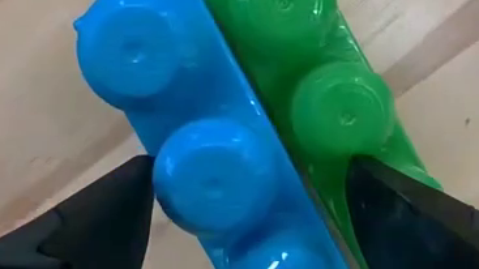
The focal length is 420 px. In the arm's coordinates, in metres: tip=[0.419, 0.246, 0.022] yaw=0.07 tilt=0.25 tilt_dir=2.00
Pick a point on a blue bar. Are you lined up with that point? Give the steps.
Blue bar: pixel (202, 171)
Going straight down, the gripper lands at: (255, 176)
Gap right in the picture ≈ -0.009 m
Gap up in the picture ≈ 0.010 m
Picture right, in the arm's axes = (cos(yaw), sin(yaw)) = (cos(0.07), sin(0.07)) = (0.998, 0.070)
Picture up, in the arm's axes = (-sin(yaw), cos(yaw)) = (-0.070, 0.998)
Move = gap right · picture right + gap up · picture up = -0.009 · (0.998, 0.070) + 0.010 · (-0.070, 0.998) = (-0.010, 0.009) m
Goal = tip + move = (0.419, 0.246) + (-0.010, 0.009) = (0.409, 0.255) m
Length of the move = √((-0.010)² + 0.009²) = 0.013 m
Lined up (within 0.02 m)? 0.013 < 0.02, so yes
